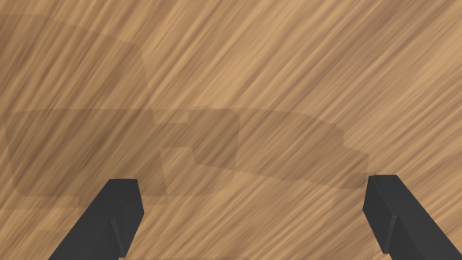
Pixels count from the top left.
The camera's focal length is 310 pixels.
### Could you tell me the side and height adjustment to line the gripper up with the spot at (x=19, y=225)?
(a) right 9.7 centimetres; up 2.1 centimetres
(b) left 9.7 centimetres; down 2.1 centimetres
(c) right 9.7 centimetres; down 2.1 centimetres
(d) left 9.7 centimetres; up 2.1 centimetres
b

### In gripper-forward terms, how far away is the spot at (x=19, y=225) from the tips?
0.7 centimetres.

